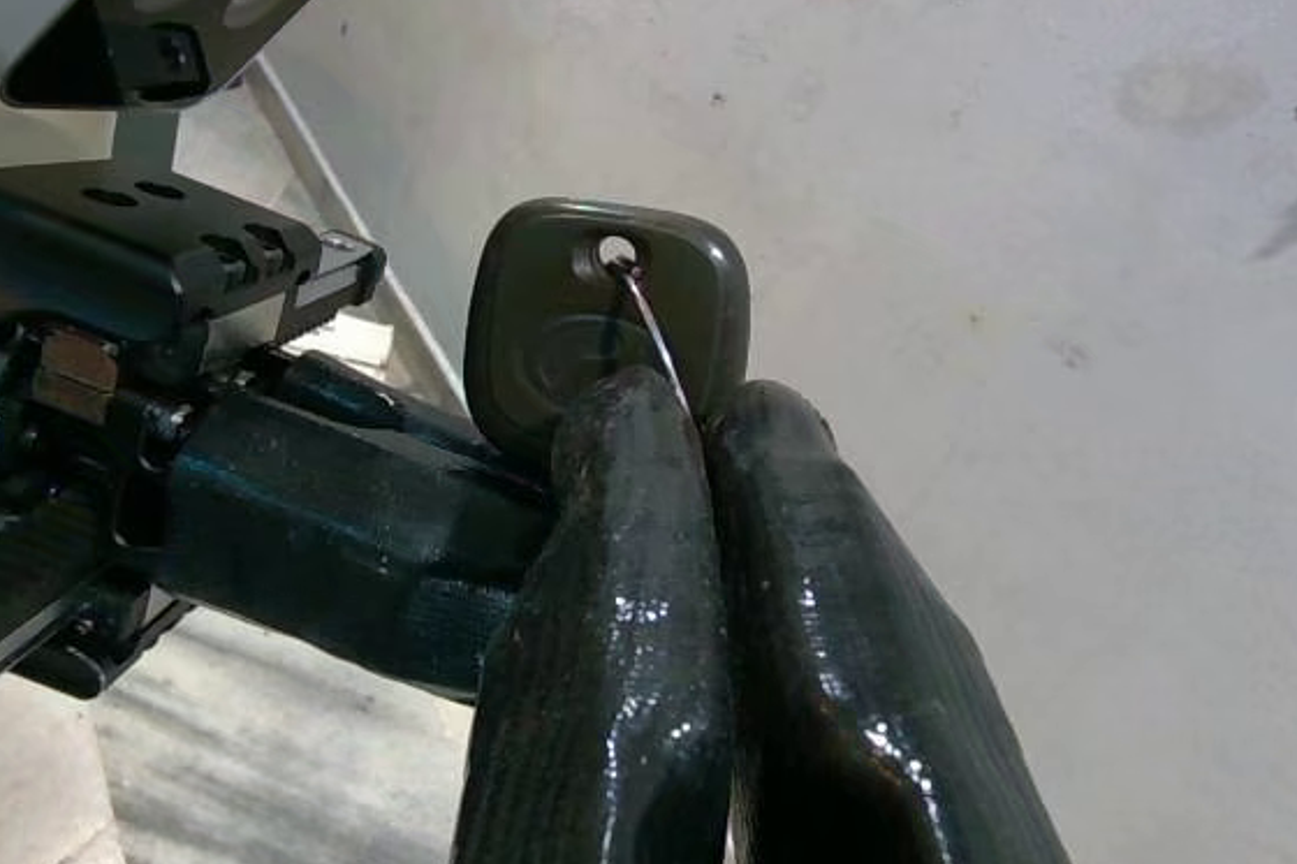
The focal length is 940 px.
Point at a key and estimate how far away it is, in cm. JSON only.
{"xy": [594, 290], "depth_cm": 11.7}
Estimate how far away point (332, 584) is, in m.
0.110
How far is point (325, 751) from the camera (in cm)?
98.0
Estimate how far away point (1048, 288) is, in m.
0.666
